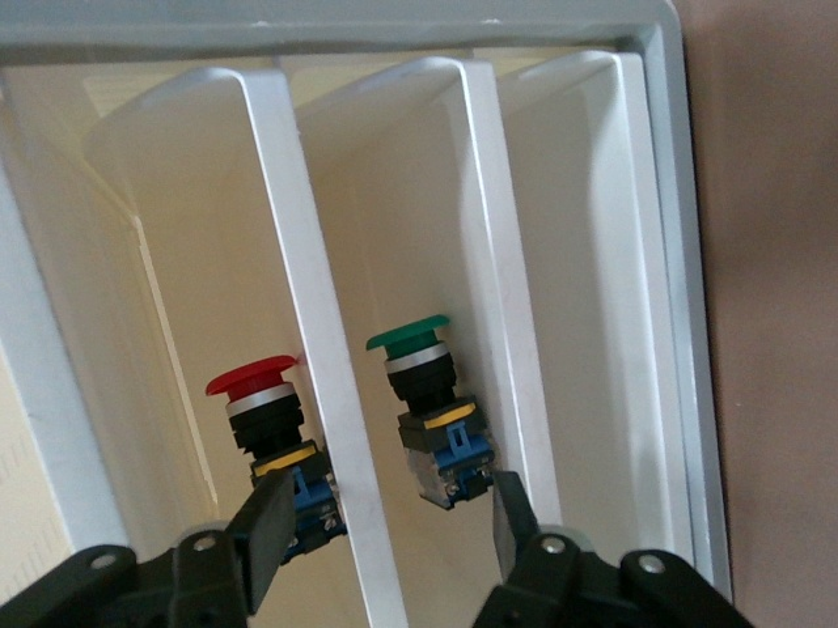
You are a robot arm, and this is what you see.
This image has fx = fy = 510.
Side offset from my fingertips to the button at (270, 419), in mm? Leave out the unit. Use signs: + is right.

-47

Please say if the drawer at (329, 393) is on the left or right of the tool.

left

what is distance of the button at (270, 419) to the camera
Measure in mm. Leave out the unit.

191

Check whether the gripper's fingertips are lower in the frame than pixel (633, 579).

no

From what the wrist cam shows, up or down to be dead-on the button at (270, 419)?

up

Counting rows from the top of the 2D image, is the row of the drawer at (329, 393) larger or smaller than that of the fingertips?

smaller

